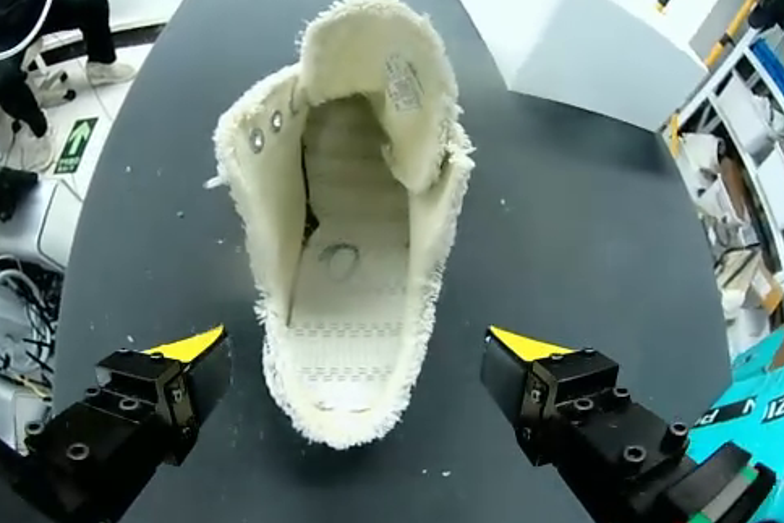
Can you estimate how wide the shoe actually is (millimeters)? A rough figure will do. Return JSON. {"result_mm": 88}
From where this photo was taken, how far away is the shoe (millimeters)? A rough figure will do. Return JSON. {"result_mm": 202}
